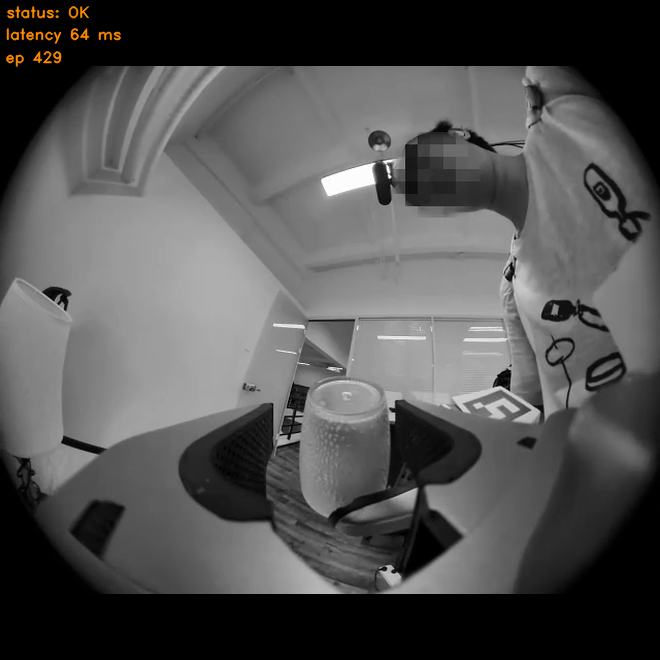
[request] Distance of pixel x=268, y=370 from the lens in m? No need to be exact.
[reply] 1.9
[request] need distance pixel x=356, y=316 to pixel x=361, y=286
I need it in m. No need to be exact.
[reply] 0.6
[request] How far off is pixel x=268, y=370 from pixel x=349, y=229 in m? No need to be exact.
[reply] 2.4
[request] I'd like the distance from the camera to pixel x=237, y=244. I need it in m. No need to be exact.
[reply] 1.5
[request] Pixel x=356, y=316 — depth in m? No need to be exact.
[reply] 2.4
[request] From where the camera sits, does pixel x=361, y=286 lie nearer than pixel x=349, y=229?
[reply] nope
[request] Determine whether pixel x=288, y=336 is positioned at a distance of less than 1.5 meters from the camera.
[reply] nope
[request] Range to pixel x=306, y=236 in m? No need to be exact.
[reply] 2.4
